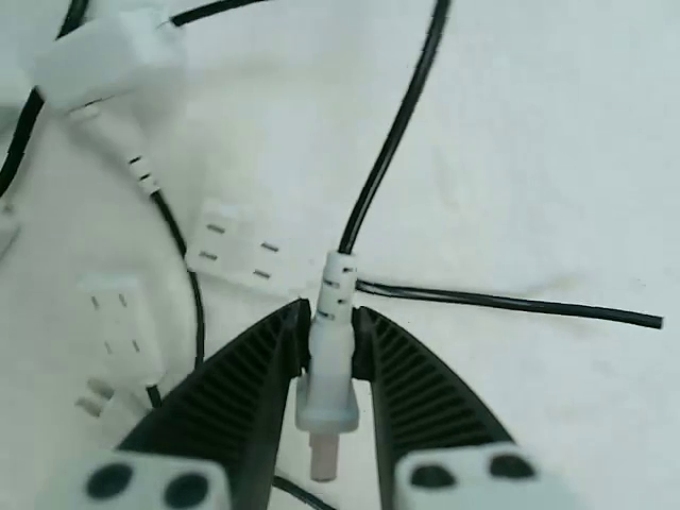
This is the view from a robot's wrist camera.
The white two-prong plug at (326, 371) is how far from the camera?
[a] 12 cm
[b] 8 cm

[a] 12 cm

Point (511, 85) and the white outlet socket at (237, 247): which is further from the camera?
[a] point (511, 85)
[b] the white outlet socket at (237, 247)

[b] the white outlet socket at (237, 247)

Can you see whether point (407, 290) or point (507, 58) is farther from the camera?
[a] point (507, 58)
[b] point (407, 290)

[b] point (407, 290)

